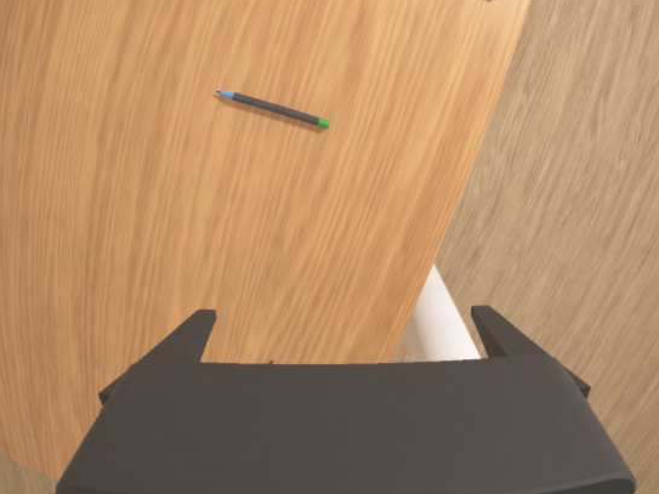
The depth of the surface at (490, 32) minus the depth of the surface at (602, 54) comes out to -26.9 in.
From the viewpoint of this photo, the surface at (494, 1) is 15.0 in away.
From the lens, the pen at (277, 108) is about 16.4 in away.
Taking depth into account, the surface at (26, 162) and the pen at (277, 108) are 12.3 in apart.
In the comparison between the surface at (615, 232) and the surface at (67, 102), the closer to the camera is the surface at (67, 102).
